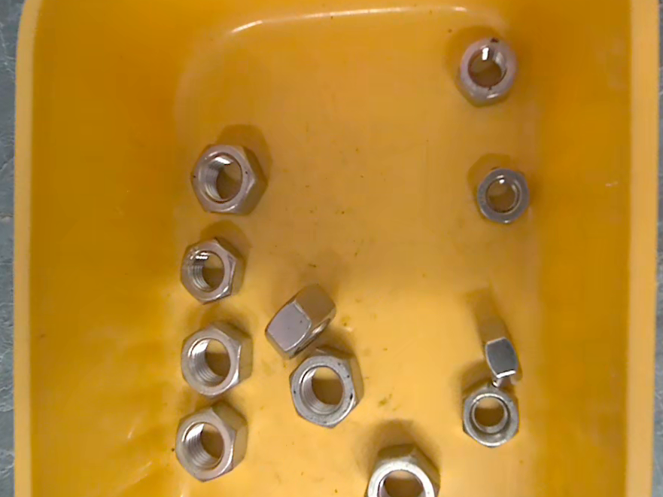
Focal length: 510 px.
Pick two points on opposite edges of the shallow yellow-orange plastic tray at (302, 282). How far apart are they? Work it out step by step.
Physical span ≈ 16.2 cm
Edges: (16, 281), (654, 284)
Apparent span = √((654 − 16)² + (284 − 281)²) = 638 px
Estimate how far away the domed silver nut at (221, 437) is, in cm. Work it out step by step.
Physical span ≈ 2.9 cm
Edges: (177, 458), (246, 427)
Apparent span = √((246 − 177)² + (458 − 427)²) = 76 px
Distance from the camera = focal length × physical span / apparent span = 510 × 2.9 / 76 = 19.5 cm
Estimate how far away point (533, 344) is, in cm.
17.4
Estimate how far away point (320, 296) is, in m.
0.187
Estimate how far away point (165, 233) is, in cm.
19.3
